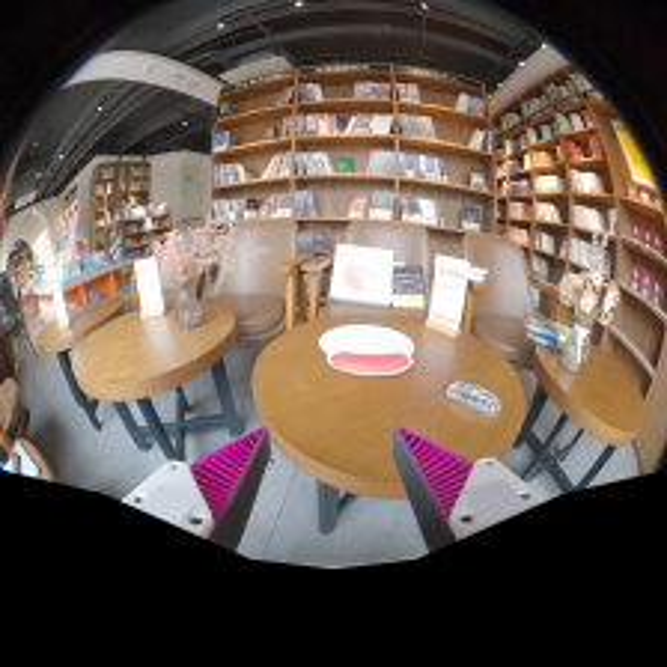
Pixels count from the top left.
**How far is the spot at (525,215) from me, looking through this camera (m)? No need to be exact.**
It's about 2.6 metres away.

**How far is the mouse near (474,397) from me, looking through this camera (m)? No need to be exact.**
It's about 0.4 metres away.

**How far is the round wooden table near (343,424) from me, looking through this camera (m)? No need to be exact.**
It's about 0.4 metres away.

